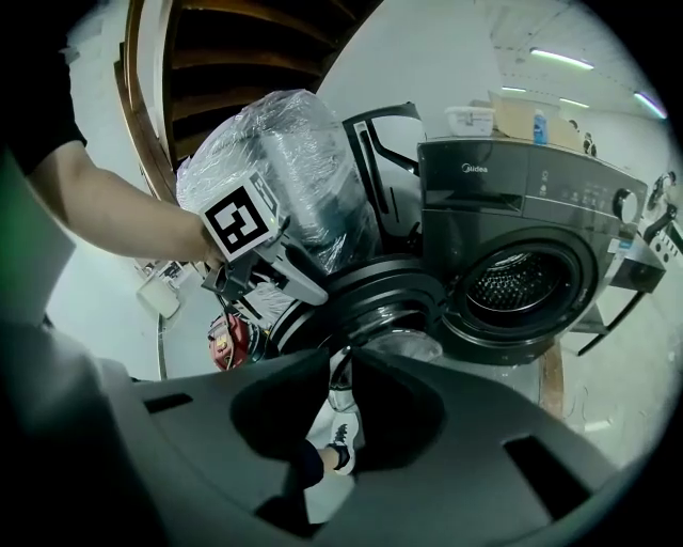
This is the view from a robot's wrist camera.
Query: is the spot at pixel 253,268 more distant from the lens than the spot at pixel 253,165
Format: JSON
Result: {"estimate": false}
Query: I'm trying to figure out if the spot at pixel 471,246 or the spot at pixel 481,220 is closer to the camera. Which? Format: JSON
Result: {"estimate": "spot at pixel 481,220"}
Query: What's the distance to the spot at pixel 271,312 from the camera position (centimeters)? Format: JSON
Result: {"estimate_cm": 65.1}
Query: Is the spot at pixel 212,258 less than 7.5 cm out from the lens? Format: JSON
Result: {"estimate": false}
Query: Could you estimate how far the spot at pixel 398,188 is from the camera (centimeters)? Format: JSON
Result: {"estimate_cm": 88.8}
